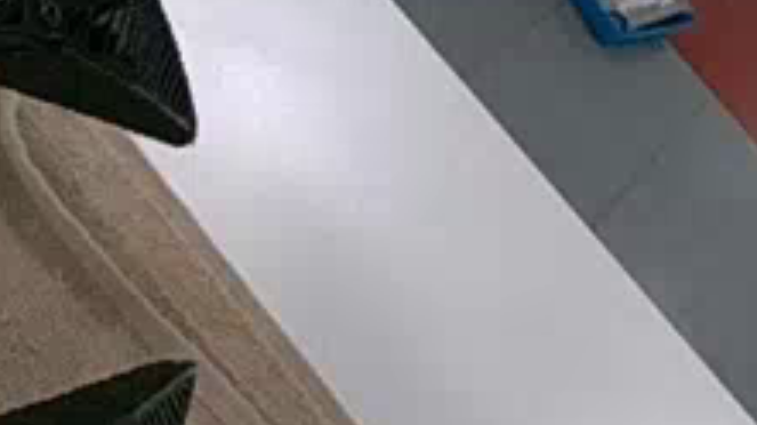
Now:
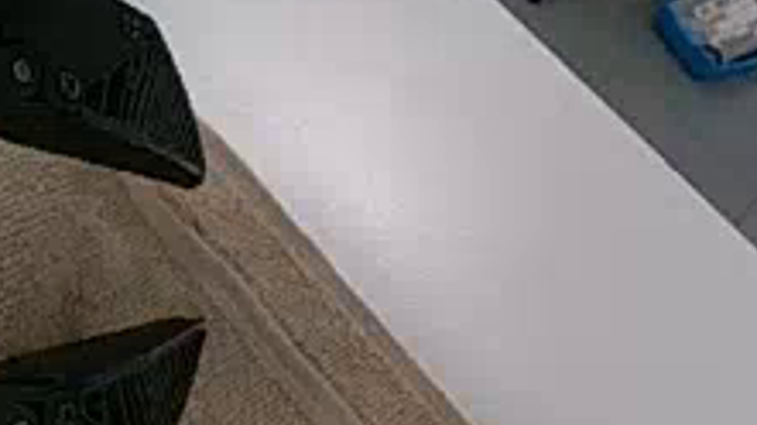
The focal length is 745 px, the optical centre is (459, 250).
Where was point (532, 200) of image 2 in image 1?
[386, 180]
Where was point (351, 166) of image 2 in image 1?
[219, 139]
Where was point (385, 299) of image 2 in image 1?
[241, 264]
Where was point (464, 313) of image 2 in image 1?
[313, 279]
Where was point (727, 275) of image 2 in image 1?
[555, 256]
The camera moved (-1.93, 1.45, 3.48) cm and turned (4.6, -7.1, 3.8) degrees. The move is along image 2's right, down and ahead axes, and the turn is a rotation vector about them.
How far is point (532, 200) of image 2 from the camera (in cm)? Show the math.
Same point in image 1: (386, 180)
Lens distortion: small
With the camera's turn undone = (386, 180) rotated by (-4.6, 7.1, -3.8) degrees = (476, 242)
Shift in x = 476 - 532 = -56 px
Pixels from centre = 476 - 459 = 17 px
Depth = (focal length × move right - pixels from centre × move ahead) / shift = (745 × (-1.93) - 17 × 3.48) / (-56) = (-1437.85 - 59.16) / (-56) = -1497.01 / (-56) = 26.7 cm
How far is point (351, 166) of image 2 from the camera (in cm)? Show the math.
Same point in image 1: (219, 139)
Lens distortion: small
With the camera's turn undone = (219, 139) rotated by (-4.6, 7.1, -3.8) degrees = (314, 215)
Shift in y = 215 - 166 = 49 px
Pixels from centre = 215 - 250 = -35 px
Depth = (focal length × move down - pixels from centre × move ahead) / shift = (745 × 1.45 - (-35) × 3.48) / 49 = (1080.25 - (-121.8)) / 49 = 1202.05 / 49 = 24.5 cm
